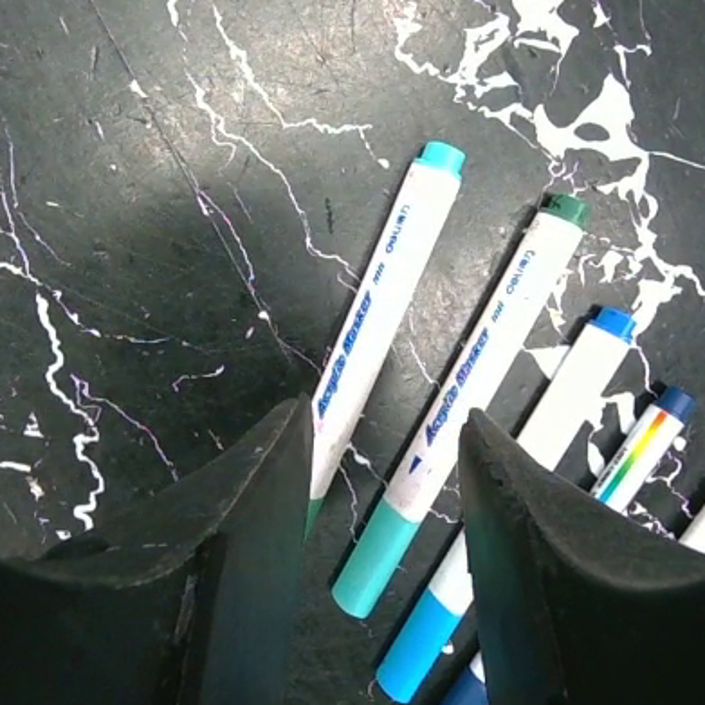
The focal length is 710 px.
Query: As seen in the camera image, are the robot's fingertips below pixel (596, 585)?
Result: no
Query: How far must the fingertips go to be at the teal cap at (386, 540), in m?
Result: 0.051
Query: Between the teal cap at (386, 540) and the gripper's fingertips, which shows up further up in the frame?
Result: the gripper's fingertips
